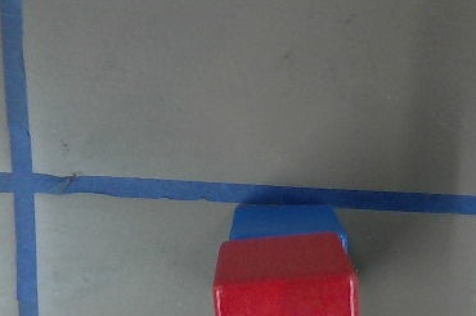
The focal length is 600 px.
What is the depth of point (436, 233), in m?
0.299
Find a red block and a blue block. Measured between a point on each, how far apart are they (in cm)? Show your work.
Red block: at (284, 289), depth ≈ 19.1 cm
Blue block: at (256, 221), depth ≈ 26.6 cm
Offset across the image ≈ 2.5 cm
Depth offset = 26.6 - 19.1 = 7.5 cm
Distance = √(offset across the image² + depth offset²) = √(2.5² + 7.5²) = 7.9 cm
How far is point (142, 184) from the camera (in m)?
0.289
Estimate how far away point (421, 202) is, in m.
0.295
